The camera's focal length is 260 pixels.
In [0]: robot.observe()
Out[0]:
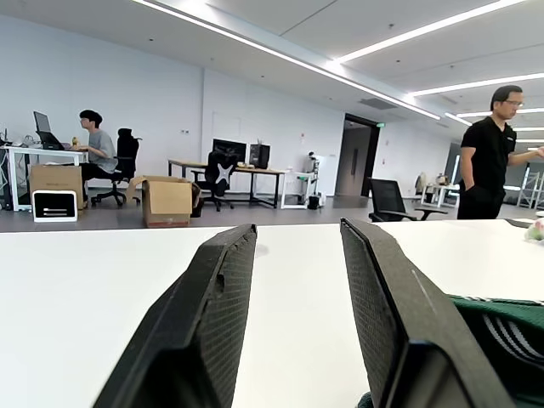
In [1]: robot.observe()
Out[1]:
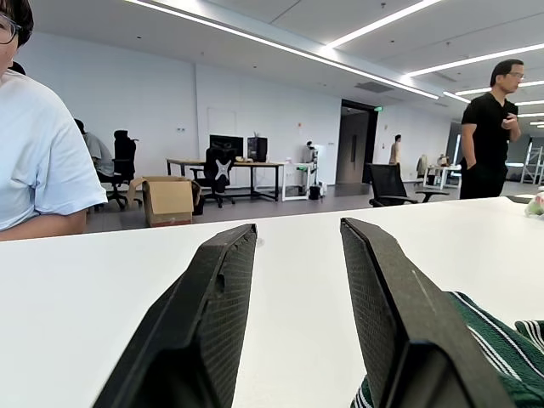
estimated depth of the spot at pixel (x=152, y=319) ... 2.3 in
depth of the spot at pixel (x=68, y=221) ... 26.9 in
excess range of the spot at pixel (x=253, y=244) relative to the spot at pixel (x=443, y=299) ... 1.7 in
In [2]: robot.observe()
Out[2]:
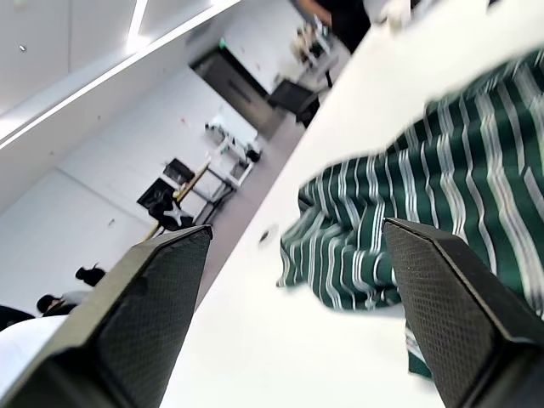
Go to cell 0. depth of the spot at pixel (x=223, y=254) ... 2.8 in
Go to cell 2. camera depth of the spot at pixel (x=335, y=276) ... 11.3 in
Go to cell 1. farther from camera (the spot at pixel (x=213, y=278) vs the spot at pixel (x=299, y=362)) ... the spot at pixel (x=299, y=362)
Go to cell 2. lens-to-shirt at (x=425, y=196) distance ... 10.5 in
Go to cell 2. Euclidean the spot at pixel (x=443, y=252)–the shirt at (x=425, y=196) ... 9.1 in
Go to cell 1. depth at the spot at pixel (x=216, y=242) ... 3.0 in
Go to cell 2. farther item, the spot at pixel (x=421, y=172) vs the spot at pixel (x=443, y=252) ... the spot at pixel (x=421, y=172)
